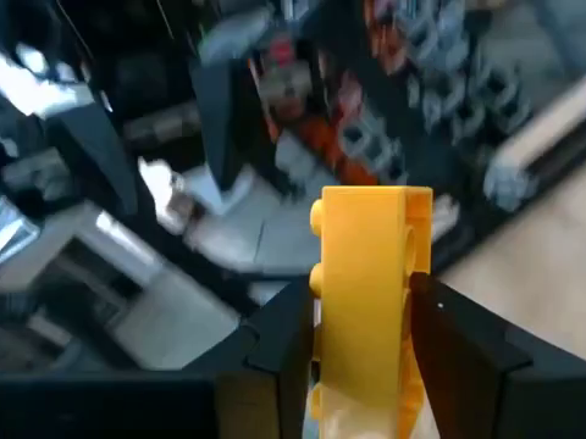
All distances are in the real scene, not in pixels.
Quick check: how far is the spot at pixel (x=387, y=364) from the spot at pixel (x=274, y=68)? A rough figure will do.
It's about 19 cm.
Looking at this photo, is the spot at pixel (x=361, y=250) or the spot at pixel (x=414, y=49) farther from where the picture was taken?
The spot at pixel (x=414, y=49) is the more distant one.
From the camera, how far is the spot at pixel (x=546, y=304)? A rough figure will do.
Somewhere near 42 cm.
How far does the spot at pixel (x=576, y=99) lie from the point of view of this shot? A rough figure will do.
It's about 63 cm away.
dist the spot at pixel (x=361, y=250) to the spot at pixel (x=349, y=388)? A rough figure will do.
They're about 3 cm apart.
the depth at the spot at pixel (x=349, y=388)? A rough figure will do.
About 9 cm.
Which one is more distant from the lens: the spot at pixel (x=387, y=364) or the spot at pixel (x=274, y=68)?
The spot at pixel (x=274, y=68), I'd say.
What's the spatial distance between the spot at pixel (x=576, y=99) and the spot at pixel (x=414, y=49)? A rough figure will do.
152 cm or so.
